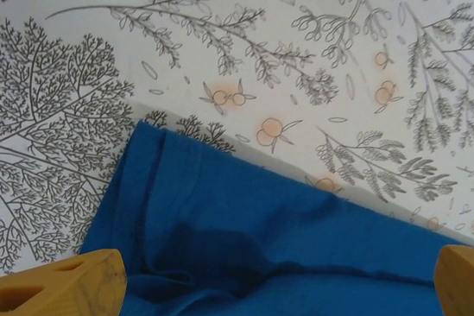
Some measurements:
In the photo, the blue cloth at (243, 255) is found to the left of the gripper.
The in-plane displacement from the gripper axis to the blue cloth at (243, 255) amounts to 0.7 in to the left and 2.3 in down.
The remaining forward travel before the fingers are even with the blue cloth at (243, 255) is 2.5 in.
